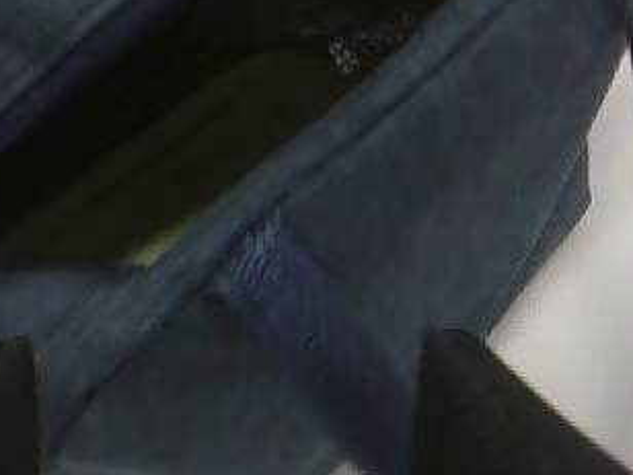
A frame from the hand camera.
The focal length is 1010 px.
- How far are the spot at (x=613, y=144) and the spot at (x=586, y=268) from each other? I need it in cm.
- 6.0 centimetres
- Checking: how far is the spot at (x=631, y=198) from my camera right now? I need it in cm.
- 38.9 centimetres
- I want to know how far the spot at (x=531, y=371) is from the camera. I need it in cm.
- 34.8 centimetres
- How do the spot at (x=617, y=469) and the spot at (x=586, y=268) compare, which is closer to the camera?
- The spot at (x=617, y=469)
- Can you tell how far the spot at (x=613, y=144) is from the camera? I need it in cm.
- 40.2 centimetres
